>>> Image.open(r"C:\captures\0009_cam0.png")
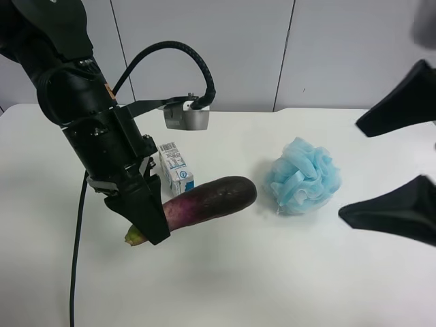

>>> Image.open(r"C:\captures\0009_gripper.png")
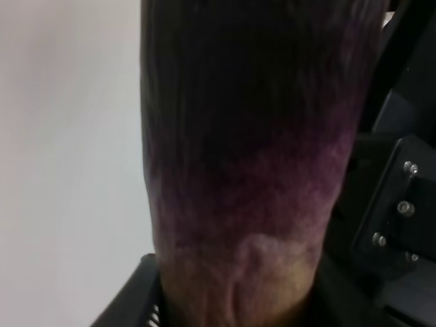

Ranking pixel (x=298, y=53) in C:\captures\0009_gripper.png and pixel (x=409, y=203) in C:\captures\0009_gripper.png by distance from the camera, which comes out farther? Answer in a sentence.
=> Pixel (x=409, y=203) in C:\captures\0009_gripper.png is deeper.
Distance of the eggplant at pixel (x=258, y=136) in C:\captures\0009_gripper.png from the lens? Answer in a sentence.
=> I'd estimate 77 mm.
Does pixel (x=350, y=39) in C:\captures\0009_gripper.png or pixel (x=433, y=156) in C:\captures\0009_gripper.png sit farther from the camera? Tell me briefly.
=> Looks like pixel (x=433, y=156) in C:\captures\0009_gripper.png.
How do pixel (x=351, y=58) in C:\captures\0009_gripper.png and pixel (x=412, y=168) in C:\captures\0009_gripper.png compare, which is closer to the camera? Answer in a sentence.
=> The closer one is pixel (x=351, y=58) in C:\captures\0009_gripper.png.
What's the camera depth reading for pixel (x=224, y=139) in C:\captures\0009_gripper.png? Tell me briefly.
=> Depth: 77 mm.
